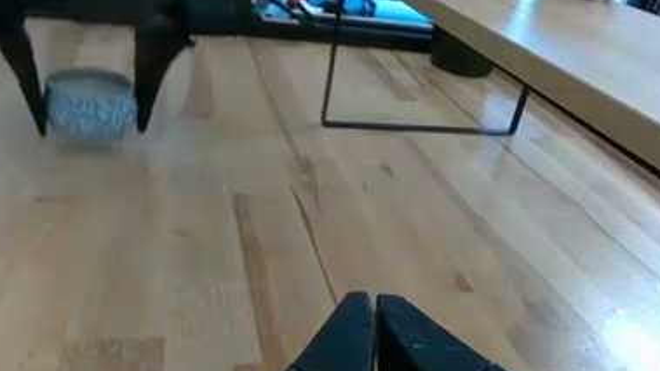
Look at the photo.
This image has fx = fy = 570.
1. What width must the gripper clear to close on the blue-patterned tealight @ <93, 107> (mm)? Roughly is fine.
55
